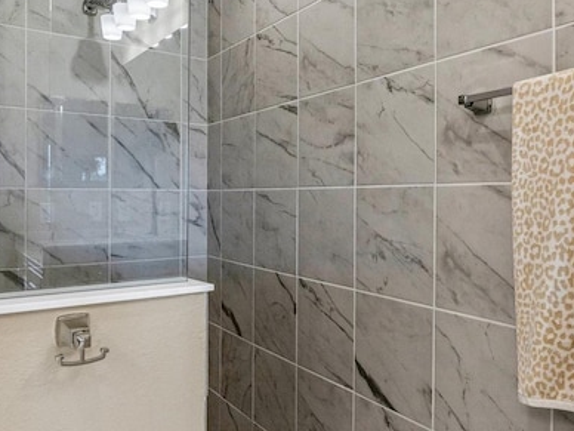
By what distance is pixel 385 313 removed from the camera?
1448 mm

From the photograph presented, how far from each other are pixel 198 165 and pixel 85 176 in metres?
1.01

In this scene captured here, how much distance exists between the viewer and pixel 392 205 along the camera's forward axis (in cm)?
141

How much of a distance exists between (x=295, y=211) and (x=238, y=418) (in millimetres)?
980

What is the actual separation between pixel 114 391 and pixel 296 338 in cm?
63

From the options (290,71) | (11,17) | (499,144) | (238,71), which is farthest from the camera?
(238,71)

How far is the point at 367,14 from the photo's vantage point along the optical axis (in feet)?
4.84

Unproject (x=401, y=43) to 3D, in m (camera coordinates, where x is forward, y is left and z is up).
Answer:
(1.36, -0.32, 0.47)

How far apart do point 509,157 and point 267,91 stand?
111 cm

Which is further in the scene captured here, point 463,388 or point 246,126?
point 246,126

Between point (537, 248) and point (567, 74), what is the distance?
34 cm

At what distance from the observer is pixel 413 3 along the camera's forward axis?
1.33 metres

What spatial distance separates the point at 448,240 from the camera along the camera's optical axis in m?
1.25

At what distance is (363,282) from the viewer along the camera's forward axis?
1521 millimetres

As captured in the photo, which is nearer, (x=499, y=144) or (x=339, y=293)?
(x=499, y=144)

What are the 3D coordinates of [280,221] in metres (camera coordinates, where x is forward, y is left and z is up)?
(1.89, 0.02, -0.02)

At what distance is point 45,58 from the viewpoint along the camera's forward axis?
146 cm

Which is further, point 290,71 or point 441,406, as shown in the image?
point 290,71

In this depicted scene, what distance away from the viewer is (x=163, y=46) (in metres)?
1.61

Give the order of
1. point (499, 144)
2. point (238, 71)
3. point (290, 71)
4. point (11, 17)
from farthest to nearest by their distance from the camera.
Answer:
point (238, 71) > point (290, 71) > point (11, 17) > point (499, 144)

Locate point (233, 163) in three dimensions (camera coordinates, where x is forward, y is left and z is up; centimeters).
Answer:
(224, 23, 23)

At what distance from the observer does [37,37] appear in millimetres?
1449

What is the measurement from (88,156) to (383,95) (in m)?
0.86
